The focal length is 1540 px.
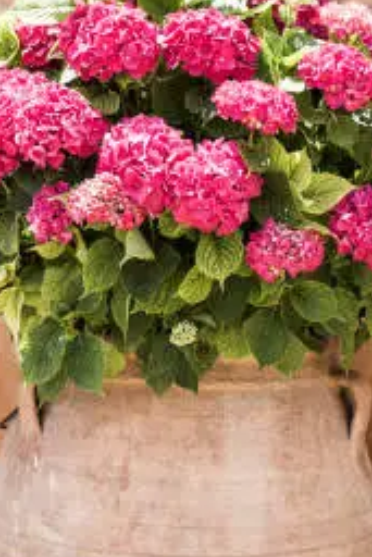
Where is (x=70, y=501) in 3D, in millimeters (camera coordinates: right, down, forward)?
(-200, 387, 2649)

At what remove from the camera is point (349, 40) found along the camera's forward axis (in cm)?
273

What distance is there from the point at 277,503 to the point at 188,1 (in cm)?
88

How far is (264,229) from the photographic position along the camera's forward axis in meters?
2.46

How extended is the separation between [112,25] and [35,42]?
238 millimetres

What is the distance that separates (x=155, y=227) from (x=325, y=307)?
0.31 metres

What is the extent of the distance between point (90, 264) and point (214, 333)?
249 mm

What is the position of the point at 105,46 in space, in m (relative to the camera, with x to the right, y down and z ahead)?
(-0.13, -0.37, 2.47)

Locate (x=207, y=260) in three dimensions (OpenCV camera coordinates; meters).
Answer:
(0.03, -0.03, 2.44)

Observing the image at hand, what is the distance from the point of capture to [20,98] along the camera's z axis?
2.49 m

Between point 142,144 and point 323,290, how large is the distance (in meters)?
0.40

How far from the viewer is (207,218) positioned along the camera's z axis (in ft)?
7.79

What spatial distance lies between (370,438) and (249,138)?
3.56 feet

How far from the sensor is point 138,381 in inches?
104

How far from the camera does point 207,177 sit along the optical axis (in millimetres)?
2360

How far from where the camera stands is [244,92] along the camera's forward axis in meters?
2.42

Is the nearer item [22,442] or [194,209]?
[194,209]

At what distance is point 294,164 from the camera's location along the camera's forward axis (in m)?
2.51

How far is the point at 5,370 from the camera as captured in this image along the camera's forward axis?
3545mm
